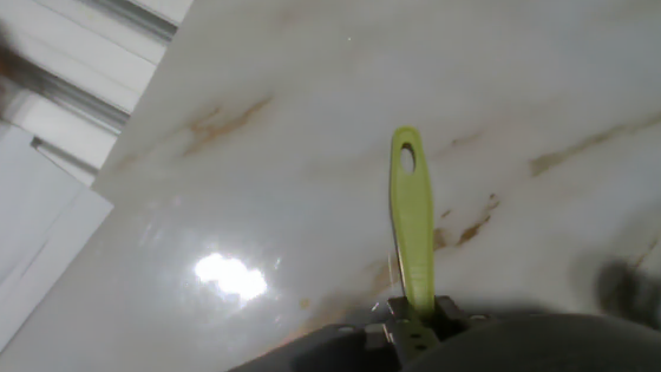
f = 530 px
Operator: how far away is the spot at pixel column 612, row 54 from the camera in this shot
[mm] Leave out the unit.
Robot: 254
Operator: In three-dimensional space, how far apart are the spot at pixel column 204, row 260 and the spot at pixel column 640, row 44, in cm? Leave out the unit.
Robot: 22.6
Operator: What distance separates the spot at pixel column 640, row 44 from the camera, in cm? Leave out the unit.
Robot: 25.7
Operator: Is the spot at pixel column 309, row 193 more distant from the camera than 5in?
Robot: yes
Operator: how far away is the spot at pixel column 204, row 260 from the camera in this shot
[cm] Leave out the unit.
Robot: 21.7
